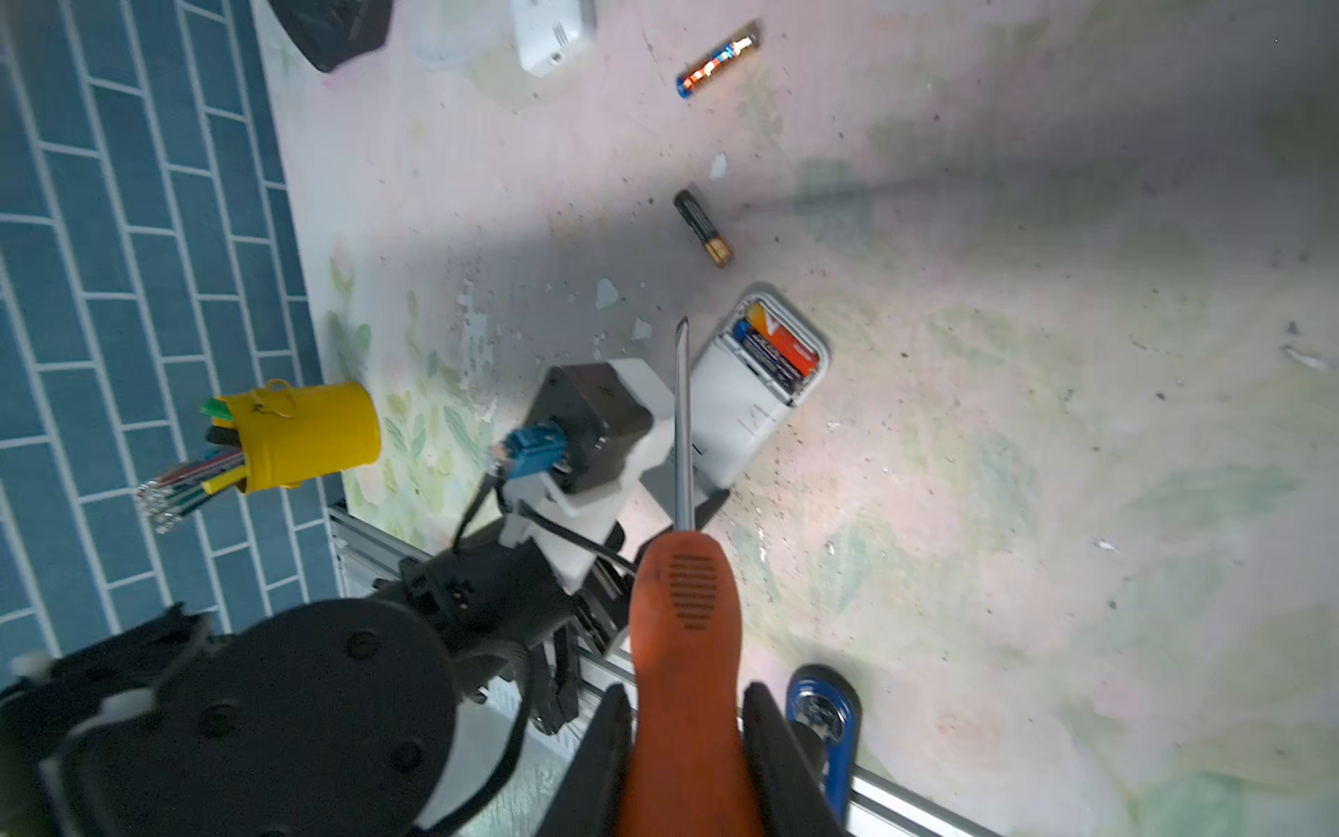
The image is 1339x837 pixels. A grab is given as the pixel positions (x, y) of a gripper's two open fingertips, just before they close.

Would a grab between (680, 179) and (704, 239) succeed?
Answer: No

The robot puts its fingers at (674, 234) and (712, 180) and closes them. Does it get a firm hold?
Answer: Yes

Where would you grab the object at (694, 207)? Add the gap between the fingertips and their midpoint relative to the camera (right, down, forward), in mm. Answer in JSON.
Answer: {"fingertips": [[683, 250], [728, 201]], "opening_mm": 35, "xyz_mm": [13, -107, 254]}

